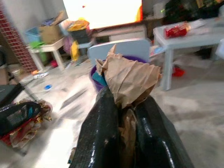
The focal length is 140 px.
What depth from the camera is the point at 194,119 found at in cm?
102.0

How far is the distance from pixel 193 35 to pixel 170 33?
0.593ft

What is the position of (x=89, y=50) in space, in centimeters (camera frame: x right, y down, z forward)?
(-13.6, -19.5, 89.0)

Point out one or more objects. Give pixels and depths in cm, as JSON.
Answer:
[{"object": "crumpled brown paper scrap", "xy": [128, 79], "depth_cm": 6.9}]

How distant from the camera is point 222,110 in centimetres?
104.3

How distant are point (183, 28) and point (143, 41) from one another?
0.483 m

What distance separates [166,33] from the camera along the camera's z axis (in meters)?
1.155

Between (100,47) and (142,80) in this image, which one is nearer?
(142,80)

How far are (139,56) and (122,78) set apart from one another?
2.771 feet

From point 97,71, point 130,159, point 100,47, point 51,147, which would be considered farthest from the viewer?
point 51,147

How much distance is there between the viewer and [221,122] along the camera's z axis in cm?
97.1

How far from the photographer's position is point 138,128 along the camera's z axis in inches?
2.38

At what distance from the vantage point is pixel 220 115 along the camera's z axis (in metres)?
1.017

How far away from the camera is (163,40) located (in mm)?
1160

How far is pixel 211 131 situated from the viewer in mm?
939

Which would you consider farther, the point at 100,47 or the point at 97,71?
the point at 100,47

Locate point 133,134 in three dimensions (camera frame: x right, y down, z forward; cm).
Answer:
(1.0, 2.3, 6.3)

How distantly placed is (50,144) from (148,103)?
1.222 m
